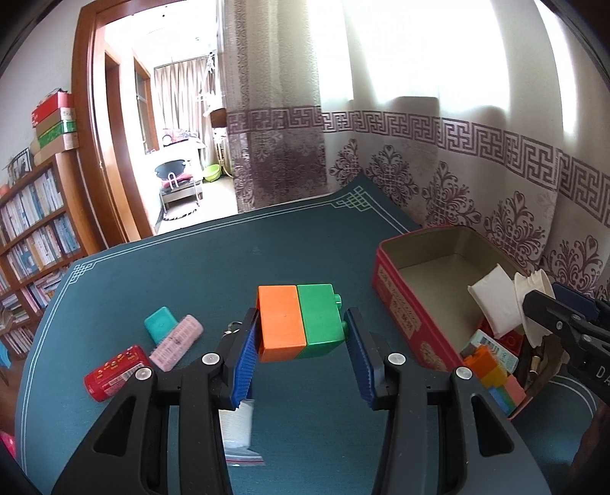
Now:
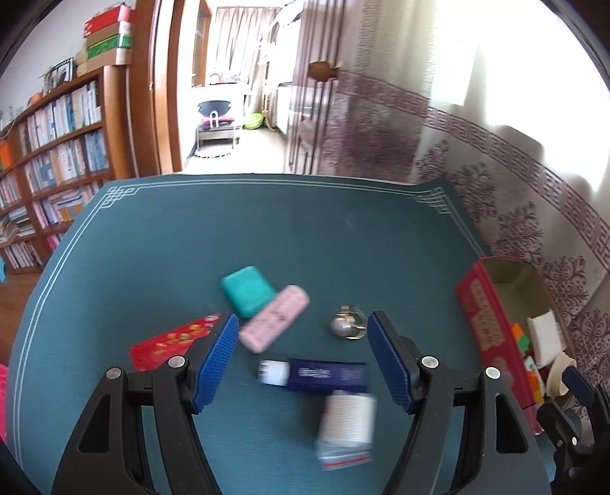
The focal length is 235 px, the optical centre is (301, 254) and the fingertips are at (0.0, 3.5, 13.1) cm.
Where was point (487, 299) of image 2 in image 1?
[393, 282]
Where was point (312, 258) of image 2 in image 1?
[216, 289]
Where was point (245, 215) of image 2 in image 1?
[169, 267]
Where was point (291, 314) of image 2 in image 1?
[186, 337]
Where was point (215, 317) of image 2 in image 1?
[131, 347]
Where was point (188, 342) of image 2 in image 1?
[115, 366]
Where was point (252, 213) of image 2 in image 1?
[174, 263]
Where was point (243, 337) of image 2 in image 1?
[152, 360]
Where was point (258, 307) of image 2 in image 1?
[165, 336]
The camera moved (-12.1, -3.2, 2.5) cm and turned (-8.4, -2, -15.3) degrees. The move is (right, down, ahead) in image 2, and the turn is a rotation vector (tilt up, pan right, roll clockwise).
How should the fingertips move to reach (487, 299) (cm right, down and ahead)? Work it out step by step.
In image 1: (393, 282)
Lens distortion: too large to triangulate
Depth by eye ~ 20.9 cm
Right of the camera ~ 22.1 cm
Down from the camera ~ 5.3 cm
Offset = (right, down, depth) - fingertips = (22.1, 5.3, 20.9) - (0.0, 3.5, 13.1) = (22.1, 1.8, 7.8) cm
Is that point where the fingertips would close? no
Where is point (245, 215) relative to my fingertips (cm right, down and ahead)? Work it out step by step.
In image 1: (169, 267)
Lens distortion: too large to triangulate
Depth by eye ~ 33.0 cm
Right of the camera ~ -8.0 cm
Down from the camera ~ -5.6 cm
Offset = (right, down, depth) - fingertips = (-8.0, -5.6, 33.0) - (0.0, 3.5, 13.1) = (-8.0, -9.1, 19.9) cm
Is that point where the fingertips would close? no
